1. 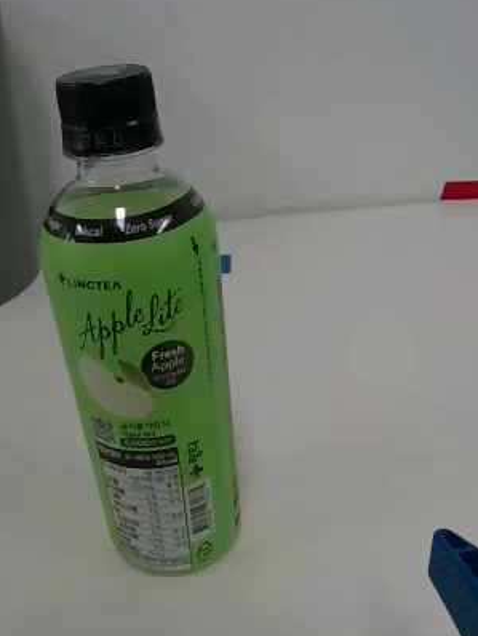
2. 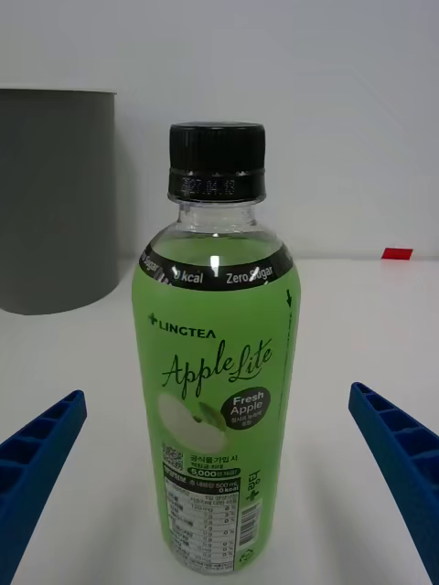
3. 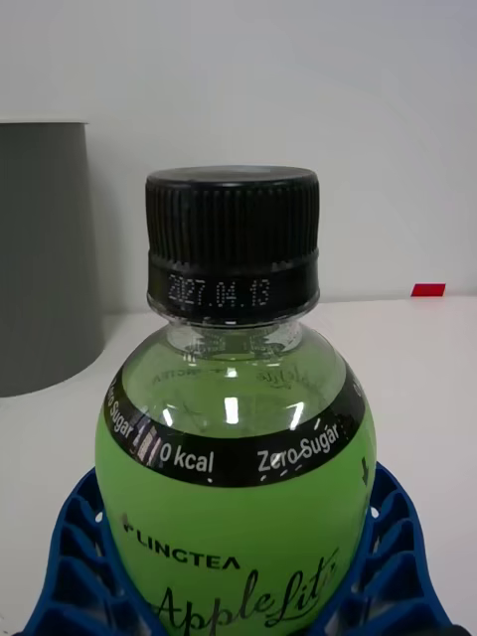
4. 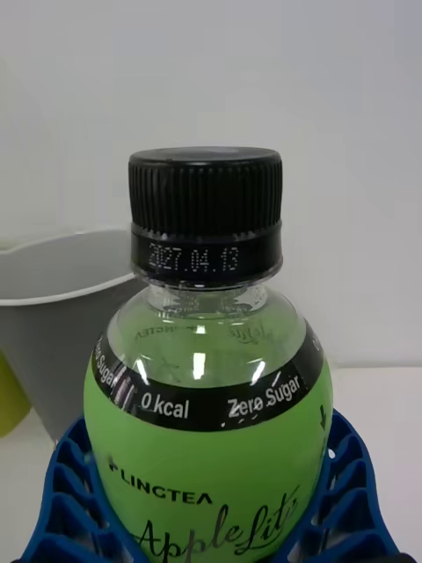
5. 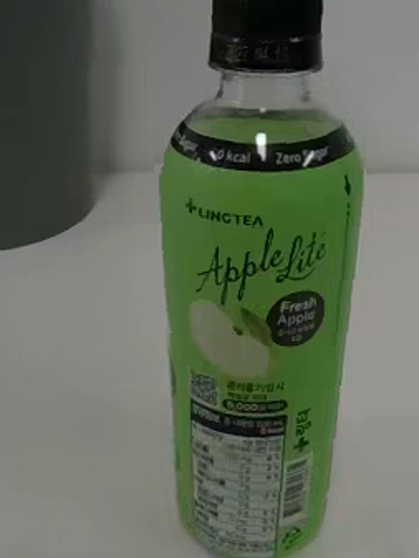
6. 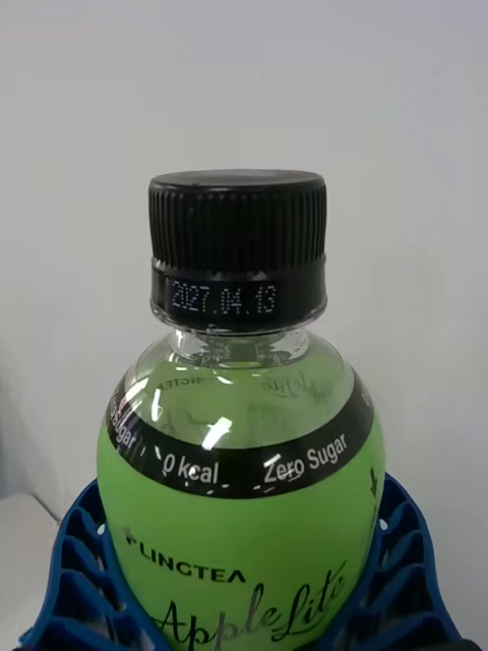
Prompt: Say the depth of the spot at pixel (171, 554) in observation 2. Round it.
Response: Around 18 cm.

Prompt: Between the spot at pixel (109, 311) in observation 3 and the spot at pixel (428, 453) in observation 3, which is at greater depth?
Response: The spot at pixel (109, 311) in observation 3.

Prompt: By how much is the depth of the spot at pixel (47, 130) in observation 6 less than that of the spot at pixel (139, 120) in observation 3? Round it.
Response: 7 cm.

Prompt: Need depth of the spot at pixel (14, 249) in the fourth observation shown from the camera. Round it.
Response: Around 41 cm.

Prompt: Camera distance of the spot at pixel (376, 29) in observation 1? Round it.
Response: Around 57 cm.

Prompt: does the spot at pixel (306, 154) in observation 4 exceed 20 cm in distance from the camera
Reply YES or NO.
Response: YES.

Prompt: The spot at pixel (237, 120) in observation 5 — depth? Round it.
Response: Around 18 cm.

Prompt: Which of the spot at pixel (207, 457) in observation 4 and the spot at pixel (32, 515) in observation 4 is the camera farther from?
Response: The spot at pixel (32, 515) in observation 4.

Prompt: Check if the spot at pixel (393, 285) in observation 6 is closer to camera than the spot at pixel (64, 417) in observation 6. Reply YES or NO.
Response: YES.

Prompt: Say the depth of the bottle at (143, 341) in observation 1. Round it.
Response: Around 20 cm.

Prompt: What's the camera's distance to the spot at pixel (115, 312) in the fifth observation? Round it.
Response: Around 41 cm.

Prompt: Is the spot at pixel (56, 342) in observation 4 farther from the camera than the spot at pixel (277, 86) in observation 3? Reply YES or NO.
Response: NO.

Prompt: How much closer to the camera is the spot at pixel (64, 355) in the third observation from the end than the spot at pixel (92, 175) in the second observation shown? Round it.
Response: 6 cm.

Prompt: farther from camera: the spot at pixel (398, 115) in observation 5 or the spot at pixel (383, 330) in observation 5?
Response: The spot at pixel (398, 115) in observation 5.

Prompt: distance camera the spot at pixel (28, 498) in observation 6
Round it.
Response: Around 70 cm.

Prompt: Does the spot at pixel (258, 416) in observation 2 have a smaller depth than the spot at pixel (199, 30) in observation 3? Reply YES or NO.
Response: YES.

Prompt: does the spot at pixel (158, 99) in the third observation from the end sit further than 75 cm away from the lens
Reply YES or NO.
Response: NO.

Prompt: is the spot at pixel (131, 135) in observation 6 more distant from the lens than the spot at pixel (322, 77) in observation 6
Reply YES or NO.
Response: YES.

